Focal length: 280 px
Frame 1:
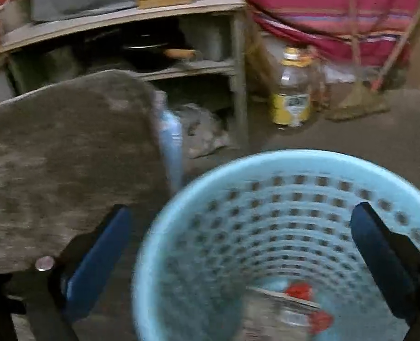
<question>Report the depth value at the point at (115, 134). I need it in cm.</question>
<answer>32.5 centimeters</answer>
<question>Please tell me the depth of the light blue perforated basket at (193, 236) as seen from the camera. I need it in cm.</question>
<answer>24.7 centimeters</answer>
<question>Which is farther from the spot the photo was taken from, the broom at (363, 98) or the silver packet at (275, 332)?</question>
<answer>The broom</answer>
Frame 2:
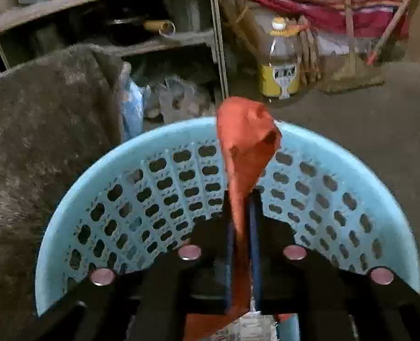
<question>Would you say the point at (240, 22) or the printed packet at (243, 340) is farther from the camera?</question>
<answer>The point at (240, 22)</answer>
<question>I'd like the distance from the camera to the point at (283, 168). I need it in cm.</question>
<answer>24.7 centimeters</answer>
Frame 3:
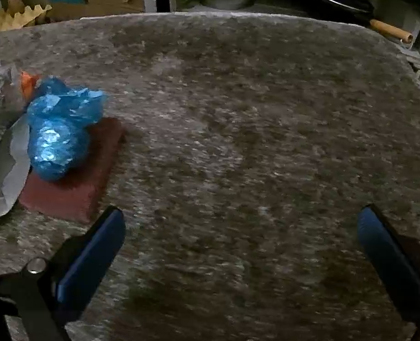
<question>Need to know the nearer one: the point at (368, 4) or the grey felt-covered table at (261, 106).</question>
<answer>The grey felt-covered table at (261, 106)</answer>
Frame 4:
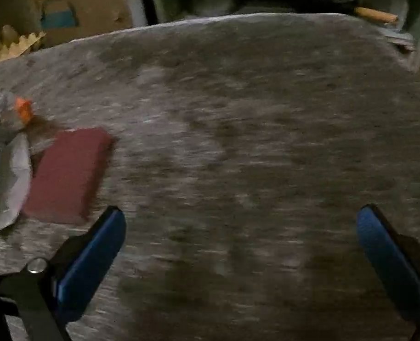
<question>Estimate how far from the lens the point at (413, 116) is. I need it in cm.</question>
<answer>18.8 centimeters</answer>
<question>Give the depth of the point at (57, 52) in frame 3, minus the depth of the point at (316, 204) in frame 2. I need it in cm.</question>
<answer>5.0 centimeters</answer>
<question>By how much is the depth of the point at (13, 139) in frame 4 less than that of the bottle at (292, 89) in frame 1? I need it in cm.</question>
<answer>80.1 centimeters</answer>
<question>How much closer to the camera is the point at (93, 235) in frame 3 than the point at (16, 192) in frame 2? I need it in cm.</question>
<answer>12.8 centimeters</answer>
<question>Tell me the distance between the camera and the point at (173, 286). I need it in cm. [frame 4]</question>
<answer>14.5 centimeters</answer>
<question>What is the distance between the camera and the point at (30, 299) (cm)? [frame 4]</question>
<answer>5.9 centimeters</answer>
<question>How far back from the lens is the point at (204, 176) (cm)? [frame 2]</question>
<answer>27.7 centimeters</answer>
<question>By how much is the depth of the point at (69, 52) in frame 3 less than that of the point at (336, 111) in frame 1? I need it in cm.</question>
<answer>83.3 centimeters</answer>
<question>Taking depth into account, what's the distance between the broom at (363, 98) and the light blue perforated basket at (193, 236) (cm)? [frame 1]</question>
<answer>116.7 centimeters</answer>
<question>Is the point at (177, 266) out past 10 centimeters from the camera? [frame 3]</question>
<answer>Yes</answer>
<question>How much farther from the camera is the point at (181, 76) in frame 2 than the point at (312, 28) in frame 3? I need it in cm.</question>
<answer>66.0 centimeters</answer>
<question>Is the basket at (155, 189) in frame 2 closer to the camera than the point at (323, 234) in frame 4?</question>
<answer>No</answer>
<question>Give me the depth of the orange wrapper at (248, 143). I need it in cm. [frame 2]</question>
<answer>10.8 centimeters</answer>
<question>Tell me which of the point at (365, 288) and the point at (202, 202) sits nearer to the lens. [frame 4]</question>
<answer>The point at (365, 288)</answer>
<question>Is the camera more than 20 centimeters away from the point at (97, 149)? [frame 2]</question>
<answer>Yes</answer>
